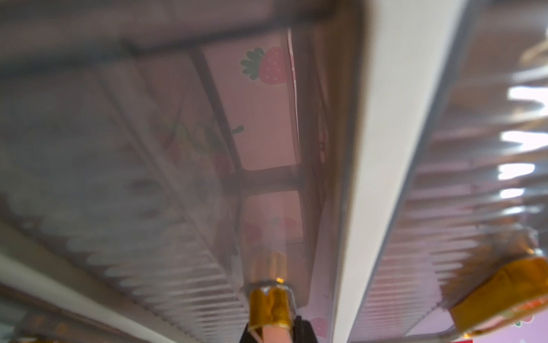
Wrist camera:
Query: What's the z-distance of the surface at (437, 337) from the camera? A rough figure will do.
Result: That's 15 cm.
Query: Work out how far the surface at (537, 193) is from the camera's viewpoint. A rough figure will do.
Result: Depth: 5 cm.
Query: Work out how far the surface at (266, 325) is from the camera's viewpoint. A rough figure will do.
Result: Around 8 cm.
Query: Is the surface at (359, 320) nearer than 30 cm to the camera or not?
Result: yes
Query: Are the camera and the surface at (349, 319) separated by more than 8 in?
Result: no
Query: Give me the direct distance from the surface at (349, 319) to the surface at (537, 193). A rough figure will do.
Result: Just about 9 cm.
